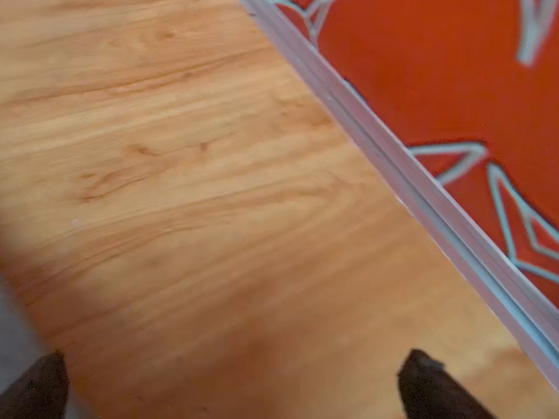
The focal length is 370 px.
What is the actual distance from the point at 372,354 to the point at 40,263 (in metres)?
0.167

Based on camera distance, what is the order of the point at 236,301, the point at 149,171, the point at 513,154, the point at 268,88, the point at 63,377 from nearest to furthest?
the point at 63,377 < the point at 236,301 < the point at 149,171 < the point at 513,154 < the point at 268,88

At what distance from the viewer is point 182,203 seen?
21.4 centimetres

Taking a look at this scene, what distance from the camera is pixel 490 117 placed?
0.256 metres

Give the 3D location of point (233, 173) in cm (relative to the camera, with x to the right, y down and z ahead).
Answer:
(-3.0, -2.2, 23.4)

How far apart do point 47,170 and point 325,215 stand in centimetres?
16.9

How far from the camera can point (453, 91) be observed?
10.61 inches

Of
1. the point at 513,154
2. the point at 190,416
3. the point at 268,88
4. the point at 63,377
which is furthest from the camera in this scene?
the point at 268,88

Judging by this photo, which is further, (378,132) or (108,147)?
(378,132)

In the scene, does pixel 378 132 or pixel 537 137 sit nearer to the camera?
pixel 537 137

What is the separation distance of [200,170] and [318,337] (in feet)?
0.369

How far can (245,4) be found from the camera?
1.195ft

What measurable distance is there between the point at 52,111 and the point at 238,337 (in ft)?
0.608

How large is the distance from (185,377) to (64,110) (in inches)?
7.15

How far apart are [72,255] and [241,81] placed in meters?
0.173

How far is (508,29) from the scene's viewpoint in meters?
0.229

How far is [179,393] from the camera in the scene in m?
0.165

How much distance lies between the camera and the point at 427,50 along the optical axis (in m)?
0.274

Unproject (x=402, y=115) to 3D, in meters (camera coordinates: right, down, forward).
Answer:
(0.097, -0.072, 0.308)

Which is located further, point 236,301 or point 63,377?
point 236,301

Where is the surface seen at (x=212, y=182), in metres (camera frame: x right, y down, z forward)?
(-0.043, -0.016, 0.227)

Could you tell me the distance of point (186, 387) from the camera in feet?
0.548

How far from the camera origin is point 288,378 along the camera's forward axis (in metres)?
0.176
